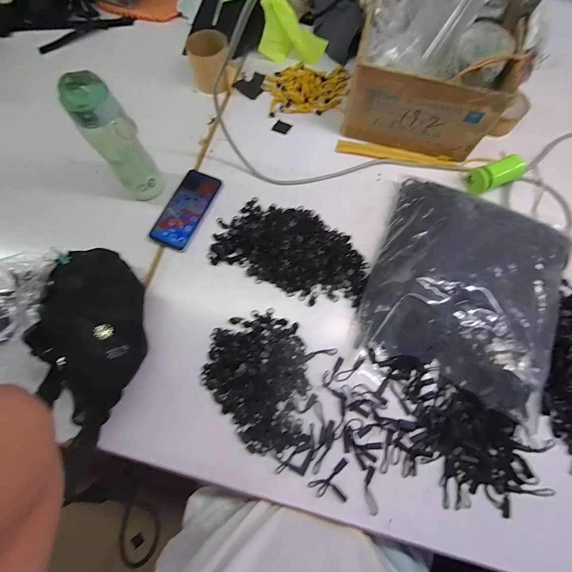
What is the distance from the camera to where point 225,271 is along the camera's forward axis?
525 millimetres

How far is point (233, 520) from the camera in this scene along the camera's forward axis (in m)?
0.368

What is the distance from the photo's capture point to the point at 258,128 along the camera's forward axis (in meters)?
0.627

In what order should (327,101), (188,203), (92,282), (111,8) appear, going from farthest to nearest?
(111,8) → (327,101) → (188,203) → (92,282)

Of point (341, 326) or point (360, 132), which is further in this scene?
point (360, 132)

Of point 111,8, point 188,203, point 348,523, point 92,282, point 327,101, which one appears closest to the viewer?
point 348,523

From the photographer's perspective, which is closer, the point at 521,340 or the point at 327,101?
the point at 521,340

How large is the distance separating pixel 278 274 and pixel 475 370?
1.111 feet

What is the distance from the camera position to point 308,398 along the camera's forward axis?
0.454 metres

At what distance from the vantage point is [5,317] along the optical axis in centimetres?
48.5

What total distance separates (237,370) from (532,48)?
33.85 inches

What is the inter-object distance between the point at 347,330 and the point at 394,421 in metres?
0.148

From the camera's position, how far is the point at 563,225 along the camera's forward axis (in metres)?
0.549

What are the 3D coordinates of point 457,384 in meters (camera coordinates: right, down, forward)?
(0.265, 0.151, 0.462)

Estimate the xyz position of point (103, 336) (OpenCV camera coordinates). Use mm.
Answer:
(-250, 69, 409)

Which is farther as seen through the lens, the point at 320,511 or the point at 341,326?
the point at 341,326

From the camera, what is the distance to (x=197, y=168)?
0.593 metres

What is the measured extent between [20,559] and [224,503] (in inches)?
14.64

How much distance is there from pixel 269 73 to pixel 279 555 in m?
0.852

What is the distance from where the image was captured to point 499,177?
0.540m

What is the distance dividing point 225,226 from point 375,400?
15.33 inches

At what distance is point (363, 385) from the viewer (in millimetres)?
461

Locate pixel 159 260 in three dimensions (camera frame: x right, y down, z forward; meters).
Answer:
(-0.224, -0.045, 0.528)
